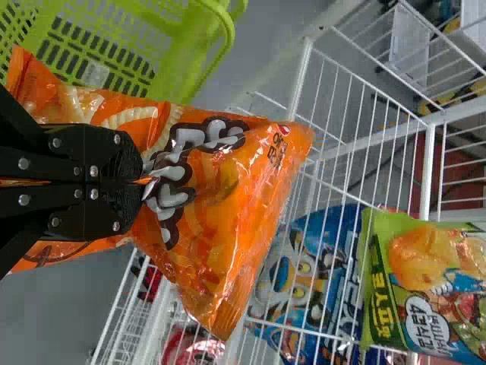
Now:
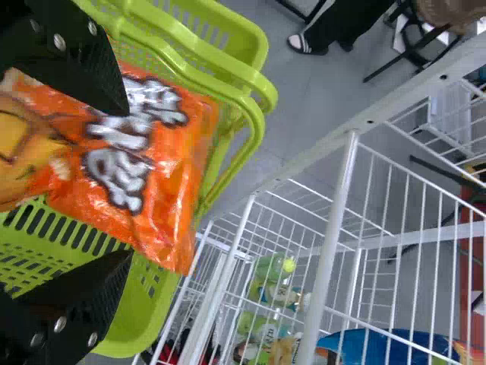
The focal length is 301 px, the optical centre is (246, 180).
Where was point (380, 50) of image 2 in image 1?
out of view
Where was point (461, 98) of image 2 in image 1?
[421, 38]
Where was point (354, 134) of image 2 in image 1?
[308, 40]
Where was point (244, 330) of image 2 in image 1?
hidden
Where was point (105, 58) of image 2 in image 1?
moved
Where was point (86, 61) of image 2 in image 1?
moved
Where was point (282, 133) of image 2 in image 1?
[251, 70]
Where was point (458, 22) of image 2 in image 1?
out of view
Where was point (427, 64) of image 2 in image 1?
[392, 0]
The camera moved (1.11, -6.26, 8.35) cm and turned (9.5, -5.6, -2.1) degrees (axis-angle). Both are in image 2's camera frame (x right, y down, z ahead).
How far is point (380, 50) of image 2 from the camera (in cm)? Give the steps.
Match in image 1: out of view, so can't triangulate
Depth by eye ≈ 200.6 cm
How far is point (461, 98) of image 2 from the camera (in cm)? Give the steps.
Match in image 1: (421, 38)
Lens distortion: small
With the camera's turn undone = (421, 38) rotated by (-9.5, 5.6, 2.1) degrees = (455, 95)
Parallax in x = 455 − 461 = -6 px, too small to triangulate
Depth by eye ≈ 203.2 cm
